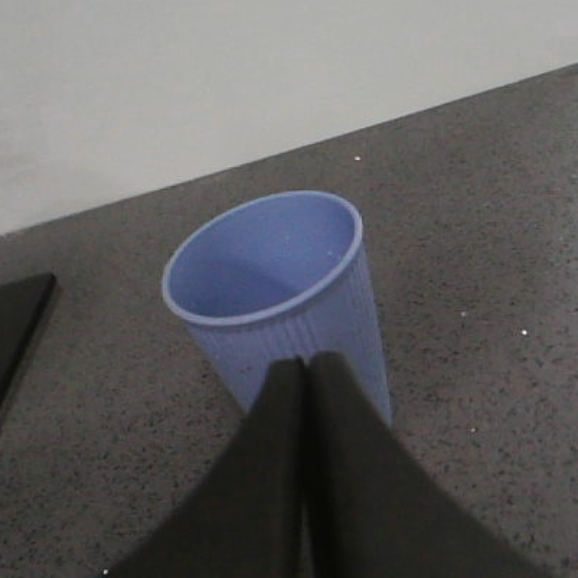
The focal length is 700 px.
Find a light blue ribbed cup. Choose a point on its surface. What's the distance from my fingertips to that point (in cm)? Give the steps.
Where the fingertips would meet: at (313, 408), depth ~ 11.7 cm
Light blue ribbed cup: at (267, 283), depth ~ 31.8 cm
Ahead = object depth - fingertip depth = 31.8 - 11.7 = 20.1 cm
Right of the fingertips ~ -2.0 cm
Down from the fingertips ~ -0.2 cm
Straight-line distance = sqrt(ahead**2 + right**2 + down**2) = sqrt(20.1**2 + (-2.0)**2 + (-0.2)**2) = 20.2 cm
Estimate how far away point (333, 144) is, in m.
0.56
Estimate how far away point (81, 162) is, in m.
0.59
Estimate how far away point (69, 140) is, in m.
0.58
